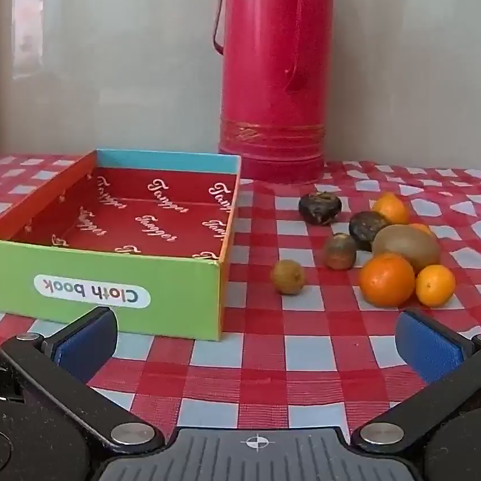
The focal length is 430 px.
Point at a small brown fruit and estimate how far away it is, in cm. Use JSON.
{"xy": [287, 276], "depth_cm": 30.3}
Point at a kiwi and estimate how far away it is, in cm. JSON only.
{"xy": [417, 246], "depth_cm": 31.4}
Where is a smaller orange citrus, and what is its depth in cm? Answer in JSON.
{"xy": [435, 284], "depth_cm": 28.9}
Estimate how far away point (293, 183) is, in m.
0.551
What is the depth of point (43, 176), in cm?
53.7
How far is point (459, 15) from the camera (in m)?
0.605
